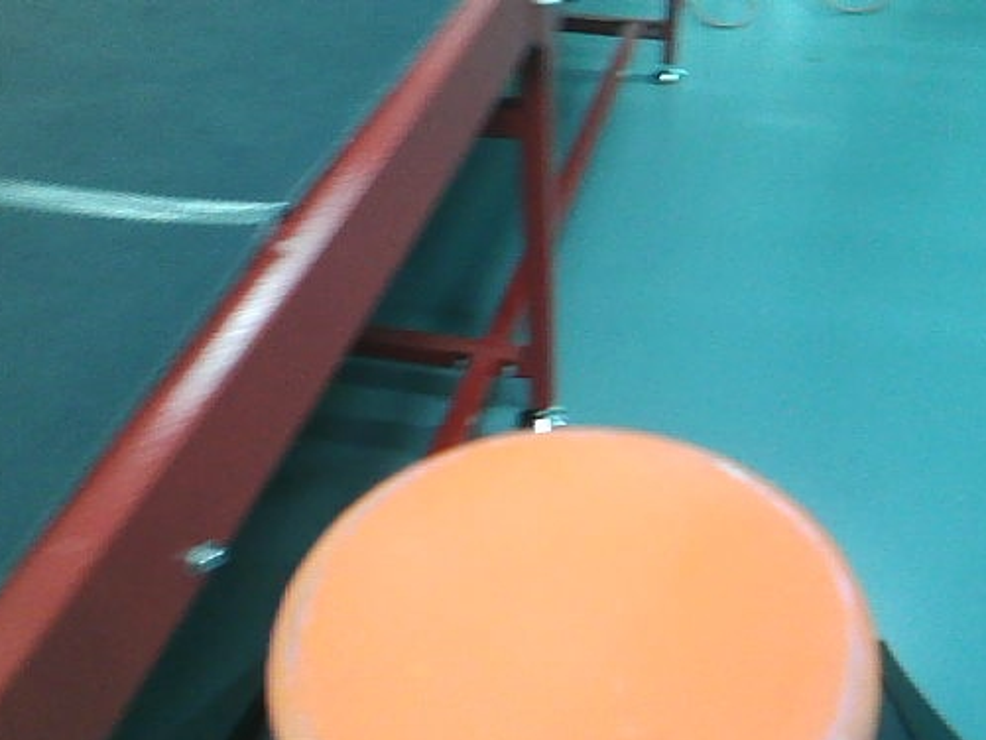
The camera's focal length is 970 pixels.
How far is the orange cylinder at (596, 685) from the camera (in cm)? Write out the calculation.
Physical span ≈ 5.1 cm
Endpoints: (266, 685), (878, 685)
Apparent span = 878 - 266 = 612 px
Depth = focal length * physical span / apparent span = 970 * 5.1 / 612 = 8.1 cm
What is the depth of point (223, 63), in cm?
84.3
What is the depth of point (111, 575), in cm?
45.6
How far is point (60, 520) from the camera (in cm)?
45.0
